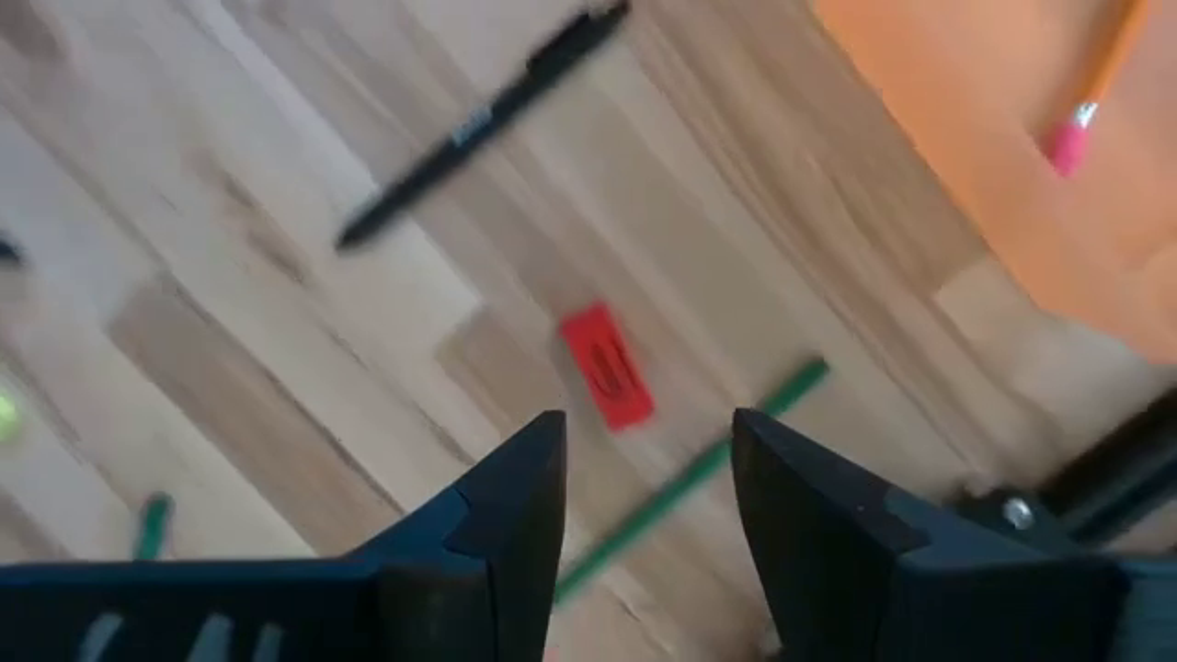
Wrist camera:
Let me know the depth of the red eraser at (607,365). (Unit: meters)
It's about 0.239 meters away.
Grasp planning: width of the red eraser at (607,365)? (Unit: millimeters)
That'd be about 21 millimeters.
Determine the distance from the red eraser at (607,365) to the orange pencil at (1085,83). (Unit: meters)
Roughly 0.205 meters in a straight line.
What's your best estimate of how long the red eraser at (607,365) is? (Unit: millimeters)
Around 51 millimeters long.
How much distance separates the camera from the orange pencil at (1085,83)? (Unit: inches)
Looks like 8.5 inches.
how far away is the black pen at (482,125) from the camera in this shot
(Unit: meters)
That's 0.229 meters.
